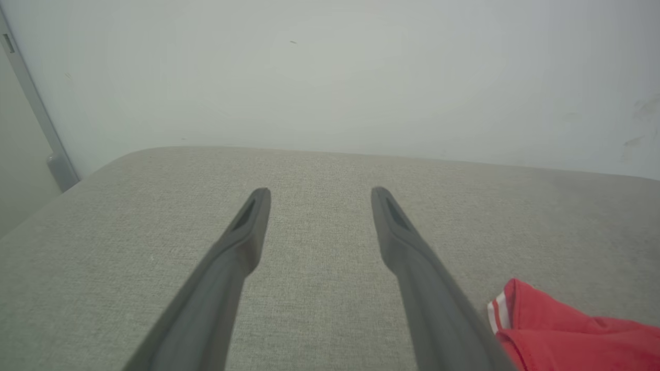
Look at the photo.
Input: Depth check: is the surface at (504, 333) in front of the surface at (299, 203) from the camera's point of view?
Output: Yes.
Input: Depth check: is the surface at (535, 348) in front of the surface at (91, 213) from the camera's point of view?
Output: Yes.
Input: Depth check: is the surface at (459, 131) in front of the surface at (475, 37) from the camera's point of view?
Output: No.
